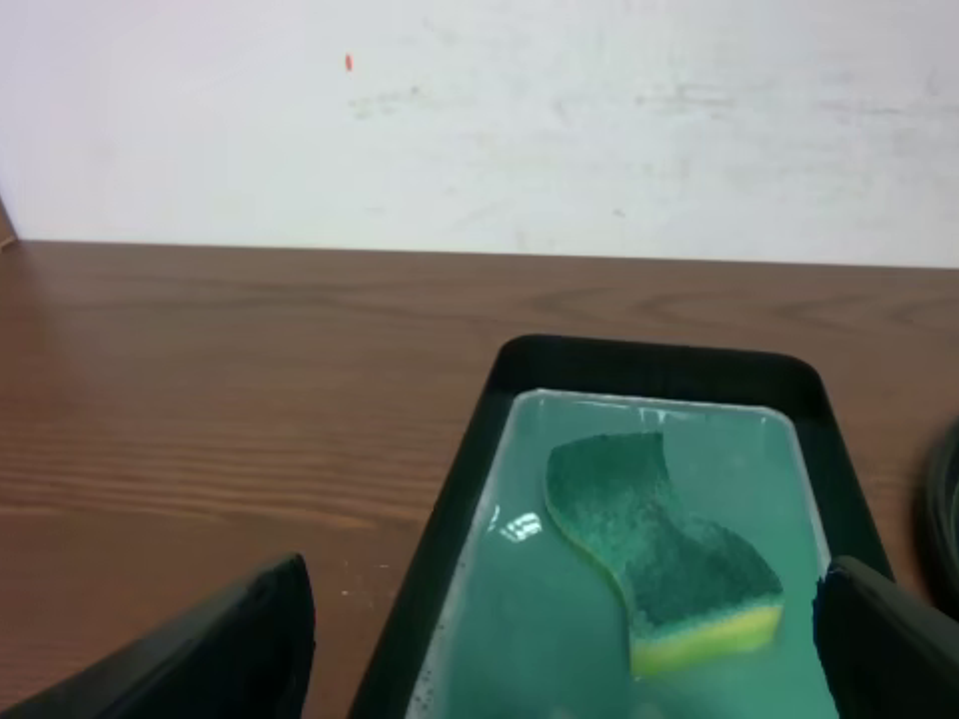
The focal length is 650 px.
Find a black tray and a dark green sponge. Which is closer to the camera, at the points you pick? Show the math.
Black tray: at (542, 362), depth ≈ 40.5 cm
Dark green sponge: at (702, 590), depth ≈ 25.2 cm
Comparison: 25.2 < 40.5
Closer: dark green sponge
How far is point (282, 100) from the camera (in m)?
0.553
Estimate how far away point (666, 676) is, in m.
0.251
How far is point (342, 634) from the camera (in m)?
0.271
